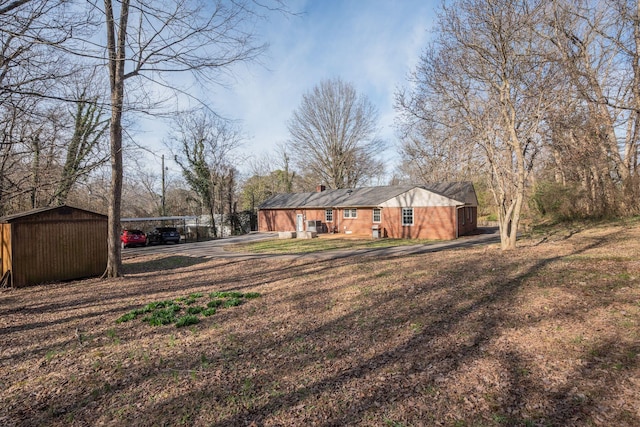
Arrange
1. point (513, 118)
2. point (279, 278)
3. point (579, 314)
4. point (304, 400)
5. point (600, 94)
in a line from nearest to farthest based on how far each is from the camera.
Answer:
point (304, 400)
point (579, 314)
point (279, 278)
point (513, 118)
point (600, 94)

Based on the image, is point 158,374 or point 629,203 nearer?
point 158,374

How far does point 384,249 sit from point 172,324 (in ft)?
40.9

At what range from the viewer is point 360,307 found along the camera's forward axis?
22.8ft

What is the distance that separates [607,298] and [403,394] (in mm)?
5100

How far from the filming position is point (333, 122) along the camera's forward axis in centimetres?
3762

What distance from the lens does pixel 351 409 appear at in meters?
3.45

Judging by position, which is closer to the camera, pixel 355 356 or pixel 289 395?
pixel 289 395

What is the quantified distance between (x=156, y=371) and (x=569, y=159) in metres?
19.4

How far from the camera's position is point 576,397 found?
3430mm

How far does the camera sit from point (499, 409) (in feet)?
10.9

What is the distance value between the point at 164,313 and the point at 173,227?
22.7 m

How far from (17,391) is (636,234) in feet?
63.4

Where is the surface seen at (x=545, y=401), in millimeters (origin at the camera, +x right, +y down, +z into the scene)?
(2186, 1823, 3393)

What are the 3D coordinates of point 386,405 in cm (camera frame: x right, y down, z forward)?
(66, 191, 347)

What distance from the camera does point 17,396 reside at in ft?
13.2

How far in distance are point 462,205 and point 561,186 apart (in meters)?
8.59

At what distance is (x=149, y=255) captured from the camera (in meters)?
19.1

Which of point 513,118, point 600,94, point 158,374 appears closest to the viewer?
point 158,374

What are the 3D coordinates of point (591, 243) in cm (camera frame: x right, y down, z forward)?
(1047, 116, 1350)

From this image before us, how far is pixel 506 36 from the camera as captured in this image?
40.9 ft

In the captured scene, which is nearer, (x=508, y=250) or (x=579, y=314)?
(x=579, y=314)

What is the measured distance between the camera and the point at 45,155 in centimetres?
1352
